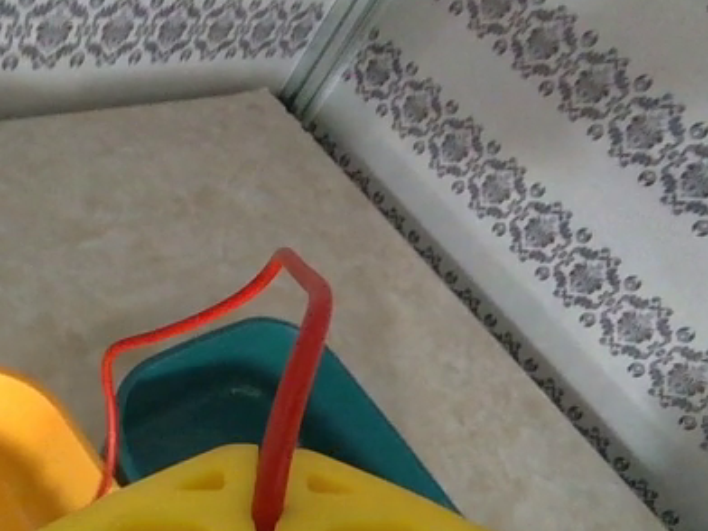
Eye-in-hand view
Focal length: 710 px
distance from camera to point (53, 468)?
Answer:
332 millimetres
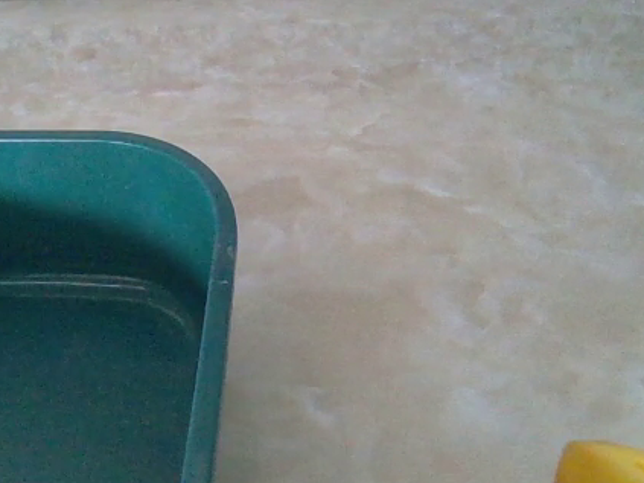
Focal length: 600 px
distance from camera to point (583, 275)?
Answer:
239 millimetres
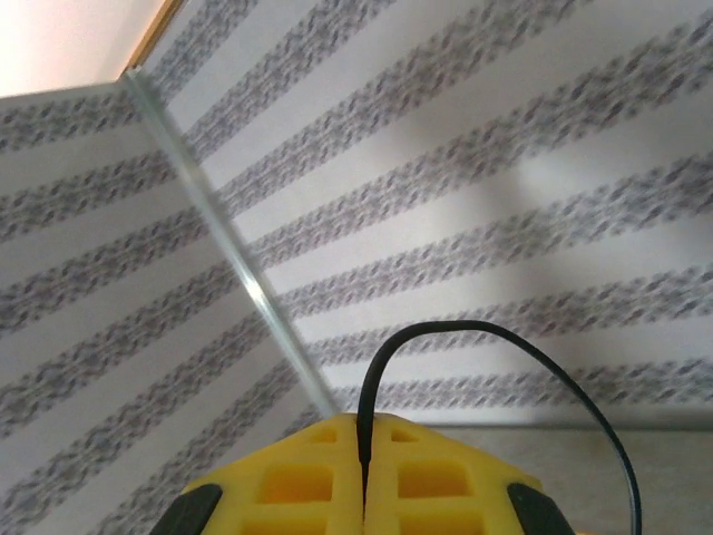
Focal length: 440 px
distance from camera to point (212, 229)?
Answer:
973 millimetres
